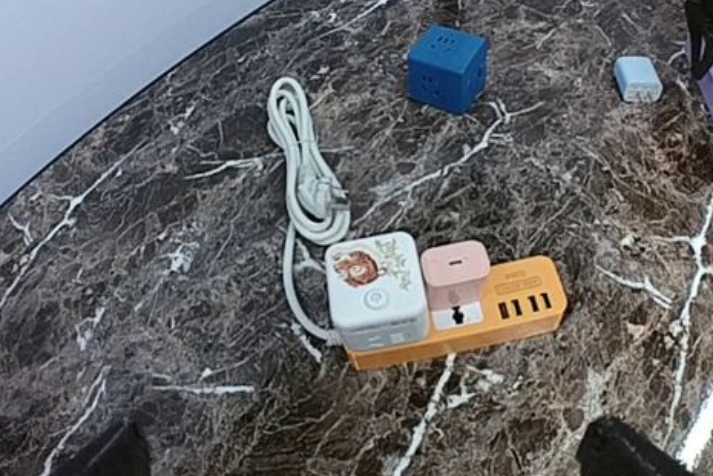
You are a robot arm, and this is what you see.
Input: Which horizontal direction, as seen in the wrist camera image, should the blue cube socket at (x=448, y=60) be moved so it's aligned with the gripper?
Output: left
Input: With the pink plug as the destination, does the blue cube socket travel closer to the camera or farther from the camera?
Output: closer
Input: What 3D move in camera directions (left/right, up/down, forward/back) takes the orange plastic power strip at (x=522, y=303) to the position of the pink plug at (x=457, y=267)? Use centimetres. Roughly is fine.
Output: left 5 cm / up 3 cm / back 2 cm
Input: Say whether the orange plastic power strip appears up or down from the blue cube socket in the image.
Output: down
